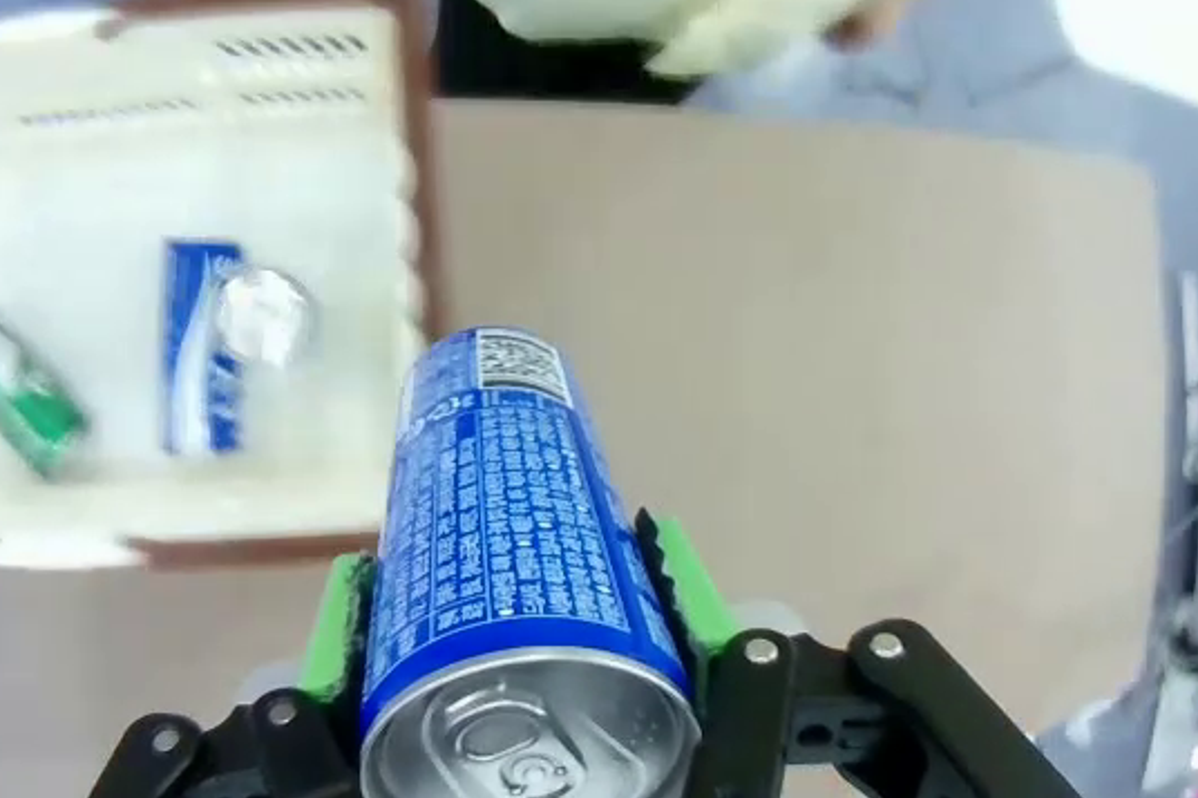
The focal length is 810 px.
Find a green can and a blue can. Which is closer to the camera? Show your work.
Green can: pixel (3, 394), depth ≈ 43.2 cm
Blue can: pixel (512, 566), depth ≈ 11.6 cm
Compare the depths: 11.6 < 43.2
Answer: blue can
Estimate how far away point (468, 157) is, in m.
0.55
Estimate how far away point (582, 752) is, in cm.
10.1
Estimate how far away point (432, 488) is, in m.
0.14
